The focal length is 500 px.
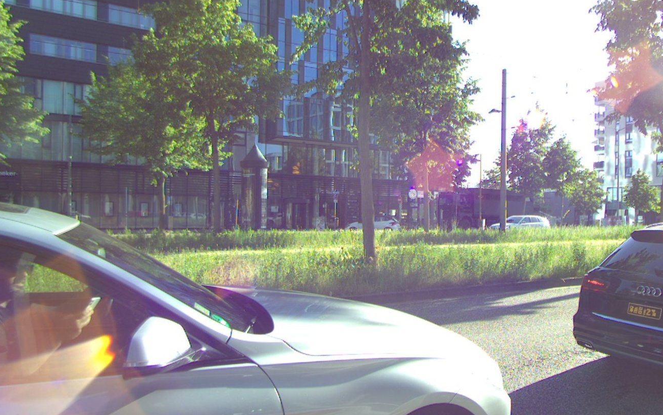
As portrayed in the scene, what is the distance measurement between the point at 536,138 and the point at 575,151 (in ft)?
50.8

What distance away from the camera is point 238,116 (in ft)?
72.2

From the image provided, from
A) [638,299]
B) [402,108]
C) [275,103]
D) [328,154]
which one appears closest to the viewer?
[638,299]

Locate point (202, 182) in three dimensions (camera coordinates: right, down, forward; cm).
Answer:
(-1108, -209, 4396)

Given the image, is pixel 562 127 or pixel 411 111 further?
pixel 562 127

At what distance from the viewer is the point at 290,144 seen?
53.2 meters

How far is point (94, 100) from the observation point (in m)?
27.2

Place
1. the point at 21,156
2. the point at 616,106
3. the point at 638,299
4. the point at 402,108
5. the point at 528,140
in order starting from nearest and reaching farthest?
1. the point at 638,299
2. the point at 616,106
3. the point at 402,108
4. the point at 21,156
5. the point at 528,140

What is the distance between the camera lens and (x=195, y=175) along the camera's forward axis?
145 ft

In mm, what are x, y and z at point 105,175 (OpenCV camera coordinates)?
(-17870, -2450, 40932)

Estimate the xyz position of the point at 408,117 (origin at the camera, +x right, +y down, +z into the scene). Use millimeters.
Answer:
(3308, -3741, 21457)

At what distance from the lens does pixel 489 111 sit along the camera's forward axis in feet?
89.1

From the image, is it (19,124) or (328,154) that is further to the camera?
(328,154)

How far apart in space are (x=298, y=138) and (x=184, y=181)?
35.8ft

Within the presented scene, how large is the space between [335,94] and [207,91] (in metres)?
10.9

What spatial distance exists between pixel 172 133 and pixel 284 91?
64.5ft

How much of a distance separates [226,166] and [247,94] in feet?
87.4

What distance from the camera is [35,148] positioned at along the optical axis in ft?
127

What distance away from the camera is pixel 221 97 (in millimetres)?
17957

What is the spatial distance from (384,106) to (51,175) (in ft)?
96.7

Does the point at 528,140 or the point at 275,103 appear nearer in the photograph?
the point at 275,103

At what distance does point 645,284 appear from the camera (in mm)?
3759

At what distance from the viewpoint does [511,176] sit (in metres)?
42.6
